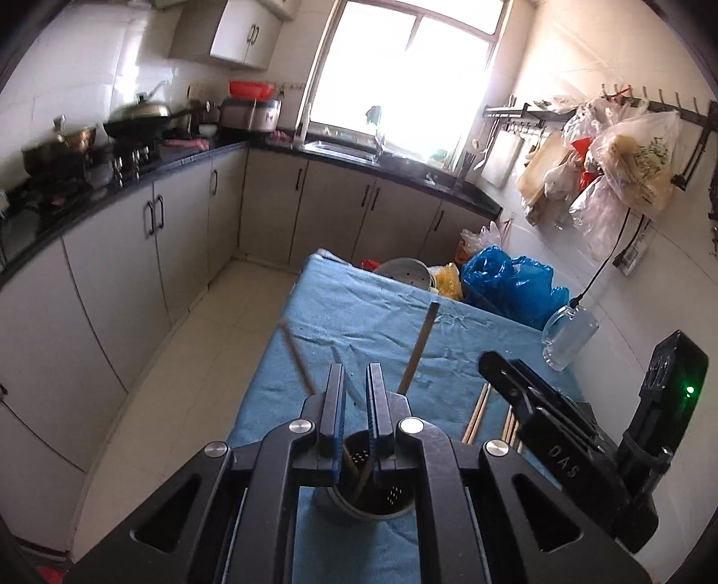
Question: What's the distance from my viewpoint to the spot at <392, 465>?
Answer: 2.6 in

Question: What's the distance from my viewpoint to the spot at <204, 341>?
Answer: 44.0 in

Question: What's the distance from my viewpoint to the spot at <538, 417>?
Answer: 4.0 in

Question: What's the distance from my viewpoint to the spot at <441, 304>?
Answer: 22.7 in

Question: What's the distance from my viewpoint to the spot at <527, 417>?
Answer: 4.2 in

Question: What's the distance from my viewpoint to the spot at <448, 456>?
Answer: 2.5 in

